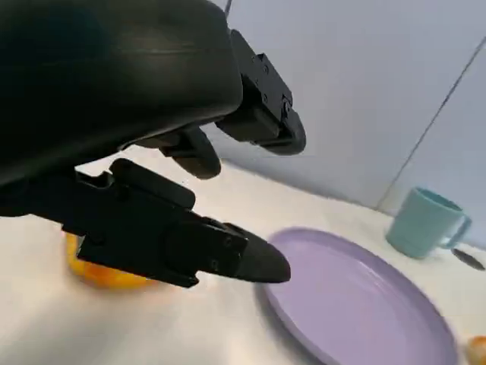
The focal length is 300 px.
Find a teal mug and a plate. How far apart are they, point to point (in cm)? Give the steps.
Teal mug: pixel (425, 222), depth ≈ 42.0 cm
Plate: pixel (357, 305), depth ≈ 29.9 cm
Offset in the image plane ≈ 15.7 cm
Depth offset = 42.0 − 29.9 = 12.1 cm
Total distance = √(offset in the image plane² + depth offset²) = √(15.7² + 12.1²) = 19.8 cm
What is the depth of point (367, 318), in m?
0.285
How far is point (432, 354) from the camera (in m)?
0.262
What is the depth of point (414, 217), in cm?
42.8
